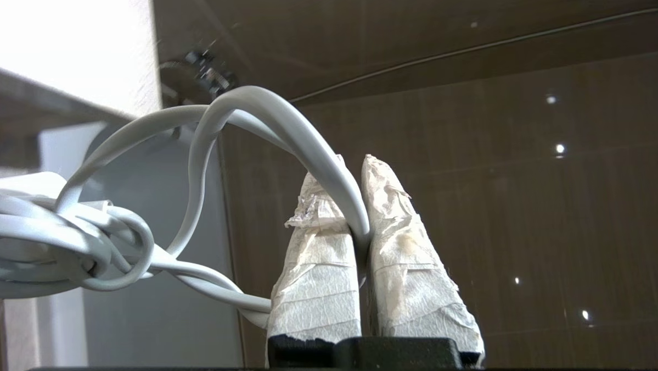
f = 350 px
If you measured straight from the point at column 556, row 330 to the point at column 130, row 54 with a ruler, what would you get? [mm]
1366 mm
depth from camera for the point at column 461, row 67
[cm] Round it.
106 cm
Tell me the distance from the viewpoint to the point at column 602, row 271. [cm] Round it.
113 cm
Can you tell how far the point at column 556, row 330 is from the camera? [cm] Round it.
114 cm
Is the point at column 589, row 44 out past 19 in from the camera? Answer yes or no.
Yes
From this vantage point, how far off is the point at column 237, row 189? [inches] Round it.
50 in
